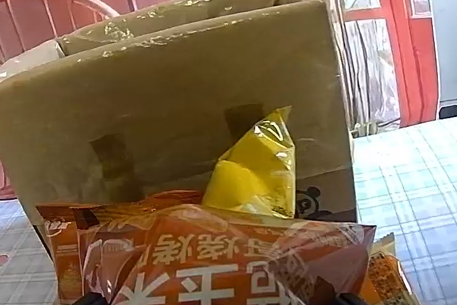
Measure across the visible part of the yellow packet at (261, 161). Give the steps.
Real span ≈ 5.0 cm
Endpoints: (218, 160), (294, 163)
Apparent span = √((294 − 218)² + (163 − 160)²) = 76 px
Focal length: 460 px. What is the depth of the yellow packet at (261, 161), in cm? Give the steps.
Distance = focal length × real span ÷ apparent span = 460 × 5.0 ÷ 76 = 30.3 cm
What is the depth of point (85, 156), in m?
0.38
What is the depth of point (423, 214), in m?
0.41
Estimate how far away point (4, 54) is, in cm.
64.7
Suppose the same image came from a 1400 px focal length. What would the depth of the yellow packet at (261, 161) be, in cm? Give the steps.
Distance = focal length × real span ÷ apparent span = 1400 × 5.0 ÷ 76 = 92.1 cm
